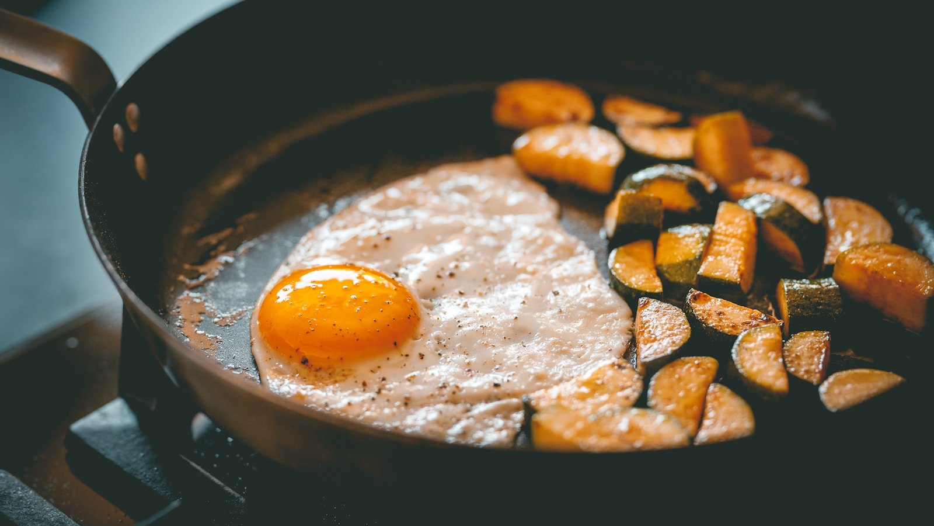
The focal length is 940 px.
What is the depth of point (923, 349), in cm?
25.2
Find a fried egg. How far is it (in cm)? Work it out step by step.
Location: (438, 305)
Opposite edges: (250, 333), (606, 283)
Apparent size = sqrt((606 - 250)**2 + (333 - 283)**2) = 359 px
True size ~ 9.7 cm
Depth = focal length * true size / apparent size = 940 * 9.7 / 359 = 25.4 cm
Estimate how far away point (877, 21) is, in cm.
33.5
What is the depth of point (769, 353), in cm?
23.3
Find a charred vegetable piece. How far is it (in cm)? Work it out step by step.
Location: (606, 429)
Opposite edges: (530, 428), (686, 432)
Apparent size = sqrt((686 - 530)**2 + (432 - 428)**2) = 156 px
True size ~ 3.5 cm
Depth = focal length * true size / apparent size = 940 * 3.5 / 156 = 21.1 cm
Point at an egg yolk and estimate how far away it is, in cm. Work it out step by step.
Location: (337, 314)
Opposite edges: (257, 315), (418, 312)
Apparent size = sqrt((418 - 257)**2 + (315 - 312)**2) = 161 px
True size ~ 4.2 cm
Depth = focal length * true size / apparent size = 940 * 4.2 / 161 = 24.5 cm
